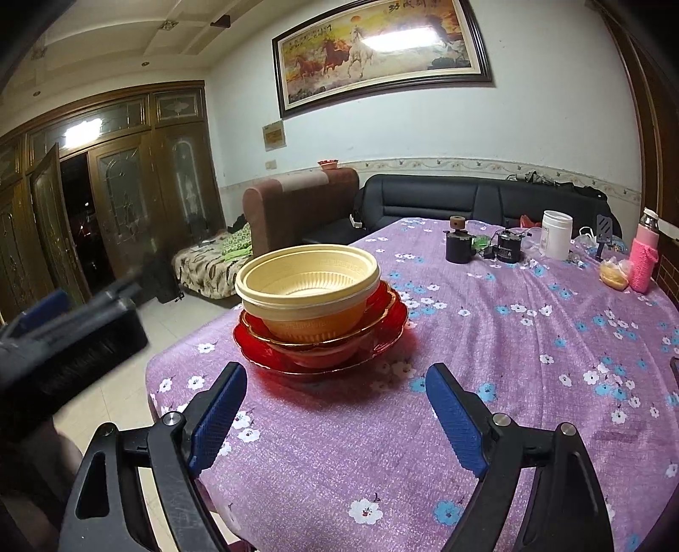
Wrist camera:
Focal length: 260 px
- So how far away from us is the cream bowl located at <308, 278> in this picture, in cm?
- 31.4 cm
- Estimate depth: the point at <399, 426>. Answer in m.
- 0.204 m
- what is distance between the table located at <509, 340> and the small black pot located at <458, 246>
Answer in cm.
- 26.5 cm
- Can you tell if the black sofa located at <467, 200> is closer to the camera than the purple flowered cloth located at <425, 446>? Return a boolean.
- false
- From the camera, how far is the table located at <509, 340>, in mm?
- 276 mm
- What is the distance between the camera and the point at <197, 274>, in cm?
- 211.6 cm
